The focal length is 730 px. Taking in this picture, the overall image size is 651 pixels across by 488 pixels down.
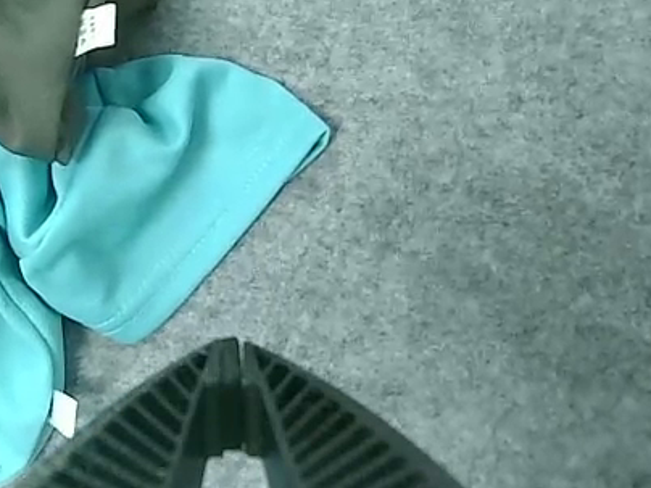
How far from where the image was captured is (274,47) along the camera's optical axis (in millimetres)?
274

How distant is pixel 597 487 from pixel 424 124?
0.465 feet

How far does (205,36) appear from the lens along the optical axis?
0.274m

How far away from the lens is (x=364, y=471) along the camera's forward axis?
9.6 cm

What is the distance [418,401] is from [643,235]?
101mm

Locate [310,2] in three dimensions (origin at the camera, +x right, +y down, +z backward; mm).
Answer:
(-6, -92, -277)

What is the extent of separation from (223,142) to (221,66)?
1.10 inches

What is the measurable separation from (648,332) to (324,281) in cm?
11.6

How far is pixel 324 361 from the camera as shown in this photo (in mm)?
262

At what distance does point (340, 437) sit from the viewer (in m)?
0.103

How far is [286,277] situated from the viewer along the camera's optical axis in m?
0.264

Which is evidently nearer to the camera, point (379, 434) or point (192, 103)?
point (379, 434)

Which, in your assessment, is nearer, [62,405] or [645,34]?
[62,405]

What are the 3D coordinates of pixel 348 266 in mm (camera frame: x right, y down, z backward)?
(8, 8, -266)

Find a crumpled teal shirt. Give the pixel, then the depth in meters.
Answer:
(142, 205), 0.247 meters

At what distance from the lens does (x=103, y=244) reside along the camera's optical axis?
242 millimetres

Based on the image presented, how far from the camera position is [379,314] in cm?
26.4
